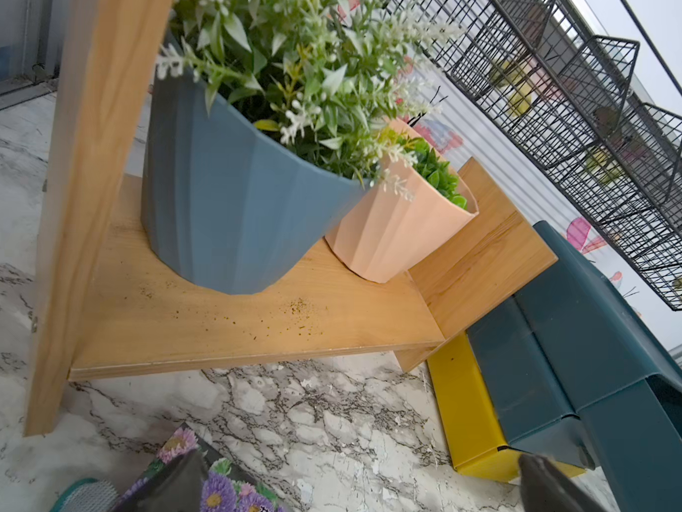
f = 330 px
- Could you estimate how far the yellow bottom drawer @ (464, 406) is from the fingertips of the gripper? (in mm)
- 335 mm
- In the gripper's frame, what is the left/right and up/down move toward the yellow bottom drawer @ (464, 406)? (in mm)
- 125 mm to the right and 213 mm down
